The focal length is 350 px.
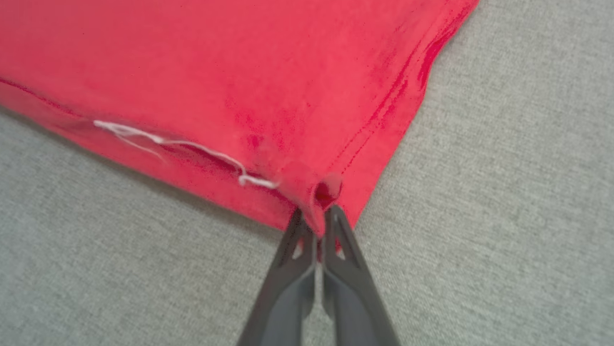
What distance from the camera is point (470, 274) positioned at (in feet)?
0.429

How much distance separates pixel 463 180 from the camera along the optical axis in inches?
5.74

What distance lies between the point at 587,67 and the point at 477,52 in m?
0.053

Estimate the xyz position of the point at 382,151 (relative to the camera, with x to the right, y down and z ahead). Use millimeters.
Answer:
(31, -9, 147)

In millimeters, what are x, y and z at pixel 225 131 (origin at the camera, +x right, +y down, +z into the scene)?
(-37, -18, 157)

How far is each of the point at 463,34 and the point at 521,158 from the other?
0.072 metres

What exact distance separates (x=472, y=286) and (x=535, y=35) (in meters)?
0.135

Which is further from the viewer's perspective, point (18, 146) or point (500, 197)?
point (18, 146)

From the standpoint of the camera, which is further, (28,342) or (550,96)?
(550,96)

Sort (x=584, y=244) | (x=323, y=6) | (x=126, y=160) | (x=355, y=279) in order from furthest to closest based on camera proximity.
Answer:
(x=323, y=6)
(x=126, y=160)
(x=584, y=244)
(x=355, y=279)

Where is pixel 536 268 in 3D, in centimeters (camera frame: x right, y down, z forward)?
(8.6, 3.6, 12.9)

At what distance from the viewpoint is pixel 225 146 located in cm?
14.9

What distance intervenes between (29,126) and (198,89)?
0.305ft

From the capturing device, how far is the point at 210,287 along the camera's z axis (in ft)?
0.453

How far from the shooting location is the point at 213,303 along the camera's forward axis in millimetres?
136

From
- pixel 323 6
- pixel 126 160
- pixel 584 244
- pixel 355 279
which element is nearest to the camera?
pixel 355 279

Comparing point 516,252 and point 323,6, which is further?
point 323,6

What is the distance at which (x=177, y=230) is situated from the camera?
14.8 centimetres

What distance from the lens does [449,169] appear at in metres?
0.148

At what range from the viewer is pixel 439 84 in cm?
16.6

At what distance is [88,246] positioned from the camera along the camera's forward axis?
0.150 m

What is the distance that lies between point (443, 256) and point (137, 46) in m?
0.181

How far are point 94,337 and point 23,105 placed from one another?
12.5 centimetres
